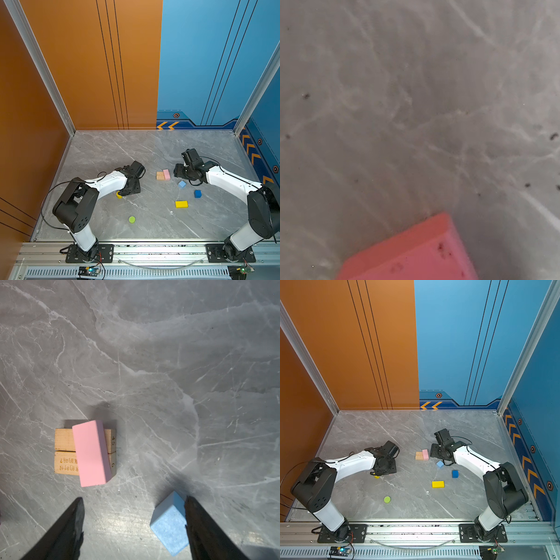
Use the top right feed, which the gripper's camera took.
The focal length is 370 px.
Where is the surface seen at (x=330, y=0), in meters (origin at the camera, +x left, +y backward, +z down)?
(0.019, -0.088, -0.028)

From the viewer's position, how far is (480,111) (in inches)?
3.50

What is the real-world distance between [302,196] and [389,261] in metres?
0.029

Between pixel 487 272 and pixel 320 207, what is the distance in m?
0.045

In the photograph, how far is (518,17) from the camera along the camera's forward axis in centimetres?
8.6

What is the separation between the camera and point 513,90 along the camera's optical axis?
0.288 ft

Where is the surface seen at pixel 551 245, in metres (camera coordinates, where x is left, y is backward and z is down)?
(-0.034, -0.092, 0.026)

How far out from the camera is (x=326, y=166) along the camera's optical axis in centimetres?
9.2

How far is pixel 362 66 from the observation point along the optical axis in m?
0.089

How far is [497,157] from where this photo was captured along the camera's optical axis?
0.090m

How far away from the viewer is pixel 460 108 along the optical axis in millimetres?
89

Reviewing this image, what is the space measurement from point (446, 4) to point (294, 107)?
0.136 ft

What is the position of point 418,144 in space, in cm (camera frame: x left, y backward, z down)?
(0.0, -9.0, 0.1)

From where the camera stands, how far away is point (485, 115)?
89 mm

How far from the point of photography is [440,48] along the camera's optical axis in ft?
0.287
